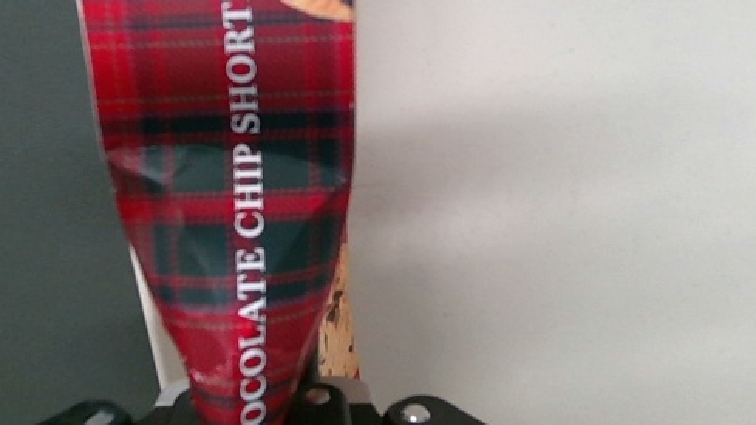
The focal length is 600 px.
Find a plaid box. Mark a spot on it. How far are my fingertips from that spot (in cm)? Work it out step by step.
Where the fingertips would meet: pixel (269, 342), depth ≈ 16.3 cm
Plaid box: pixel (224, 113), depth ≈ 8.7 cm
Ahead = object depth − fingertip depth = 8.7 − 16.3 = -7.6 cm
Right of the fingertips ≈ -0.1 cm
Down from the fingertips ≈ -5.8 cm
Straight-line distance = √(ahead² + right² + down²) = √((-7.6)² + (-0.1)² + (-5.8)²) = 9.6 cm
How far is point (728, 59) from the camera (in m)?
0.195
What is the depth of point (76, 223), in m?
0.212
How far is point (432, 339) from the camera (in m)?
0.219
